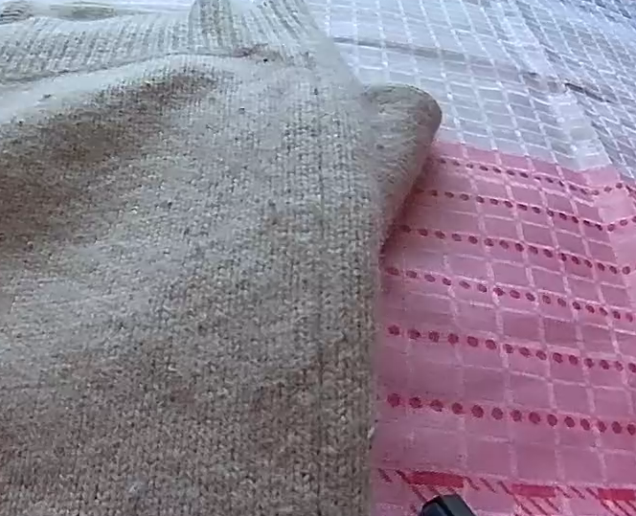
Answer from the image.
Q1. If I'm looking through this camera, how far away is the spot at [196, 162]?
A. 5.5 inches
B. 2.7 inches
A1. A.

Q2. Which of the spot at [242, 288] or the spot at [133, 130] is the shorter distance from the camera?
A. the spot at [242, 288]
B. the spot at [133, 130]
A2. A.

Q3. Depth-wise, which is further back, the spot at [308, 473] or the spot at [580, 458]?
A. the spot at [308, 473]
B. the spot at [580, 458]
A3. B.

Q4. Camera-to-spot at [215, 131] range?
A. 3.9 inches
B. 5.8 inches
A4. B.

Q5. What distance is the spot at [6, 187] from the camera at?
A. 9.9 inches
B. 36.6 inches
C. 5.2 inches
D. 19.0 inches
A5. C.

